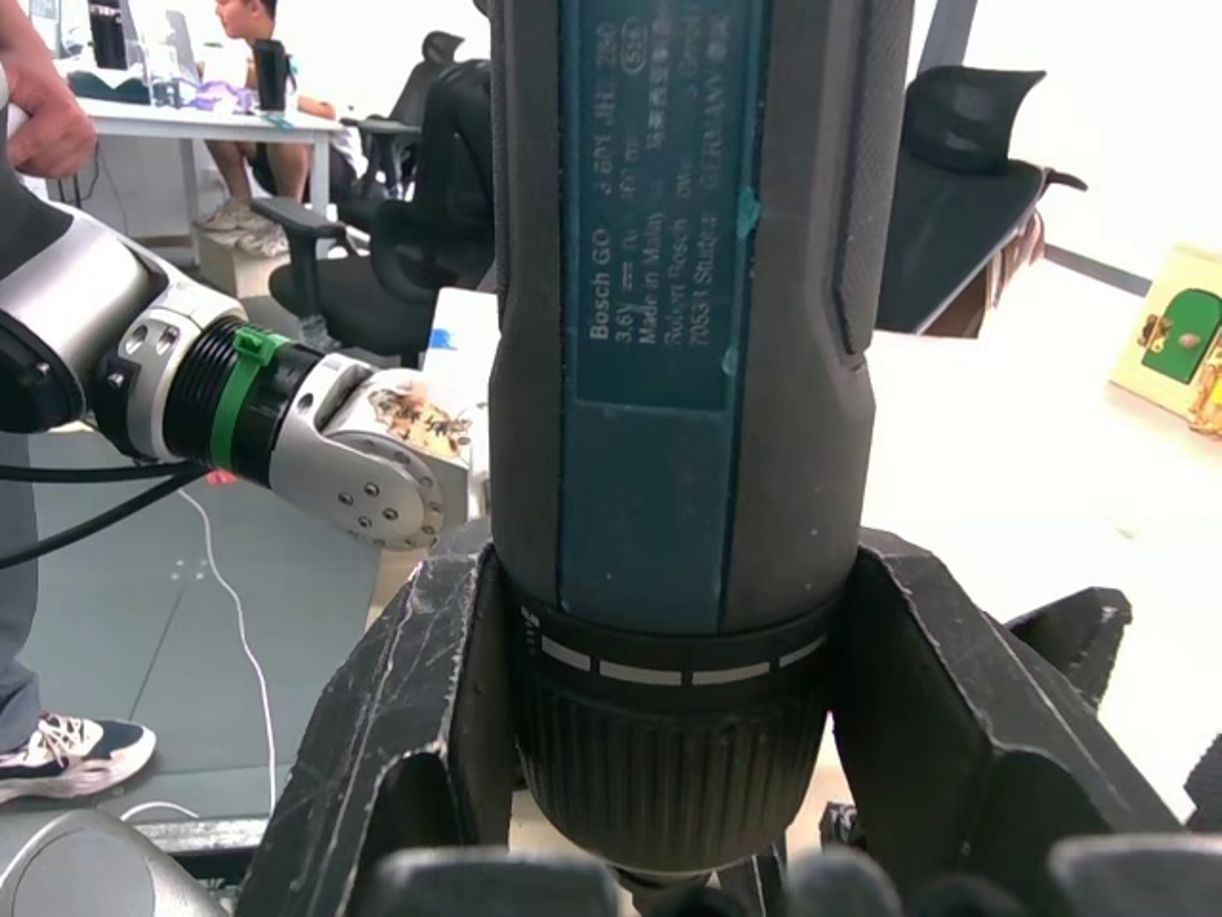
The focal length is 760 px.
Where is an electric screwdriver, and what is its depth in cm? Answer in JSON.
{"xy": [694, 228], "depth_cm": 6.0}
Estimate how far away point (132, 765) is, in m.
0.966
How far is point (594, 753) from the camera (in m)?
0.078
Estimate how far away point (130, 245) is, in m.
0.276
